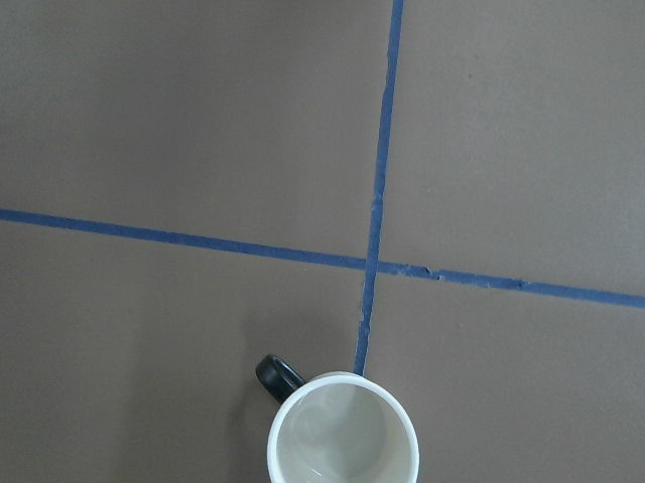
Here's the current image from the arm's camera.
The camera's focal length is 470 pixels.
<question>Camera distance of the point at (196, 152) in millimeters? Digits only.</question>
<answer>427</answer>
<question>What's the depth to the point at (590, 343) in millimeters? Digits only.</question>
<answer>392</answer>
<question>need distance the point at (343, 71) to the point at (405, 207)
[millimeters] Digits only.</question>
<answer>142</answer>
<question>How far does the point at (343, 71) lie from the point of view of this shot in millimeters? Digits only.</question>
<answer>439</answer>
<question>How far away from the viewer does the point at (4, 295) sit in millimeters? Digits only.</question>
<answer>407</answer>
